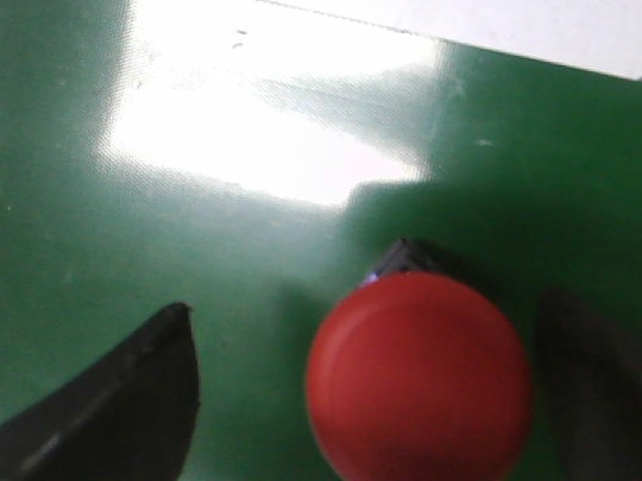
fingertips—the red button at (419, 383) distance?
a. 8.2 cm
b. 2.2 cm
c. 15.6 cm
d. 4.3 cm
Answer:
b
